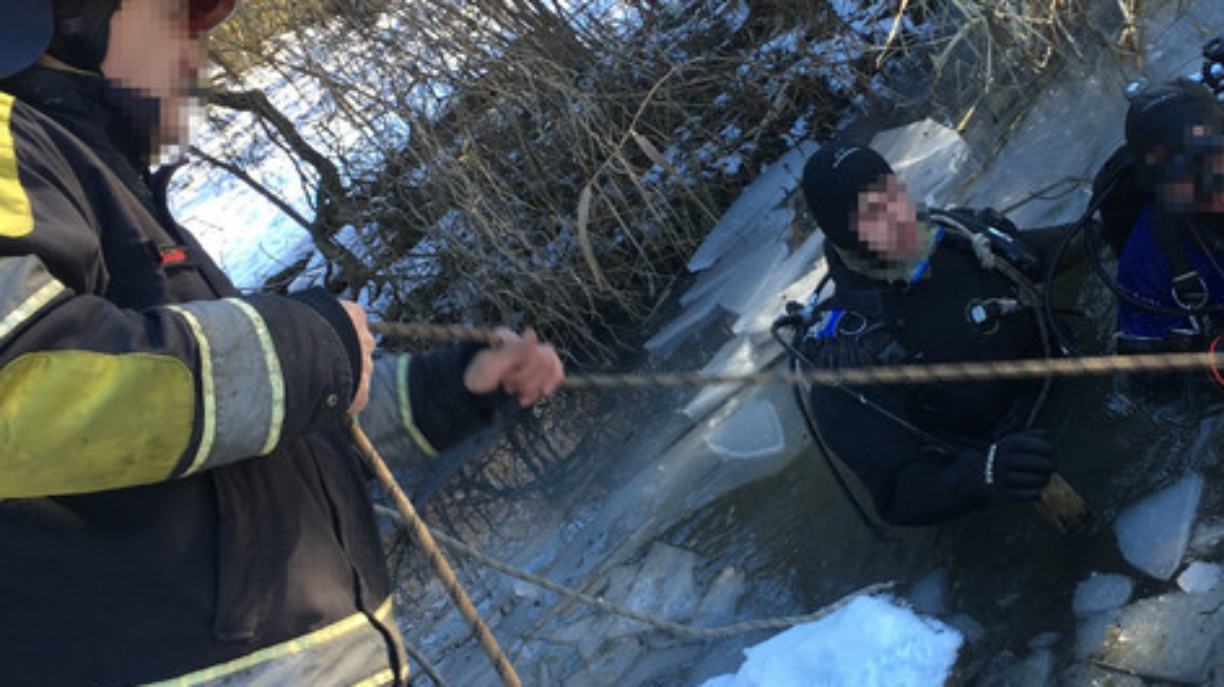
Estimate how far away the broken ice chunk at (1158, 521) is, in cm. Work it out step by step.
Opposite edges: (1162, 488), (1162, 581)
Physical size ≈ 24.0 cm
Size in pixels = 581 − 488 = 93 px
Focal length ≈ 1190 px
Distance = focal length × physical size ÷ size in pixels = 1190 × 24.0 ÷ 93 = 307.1 cm
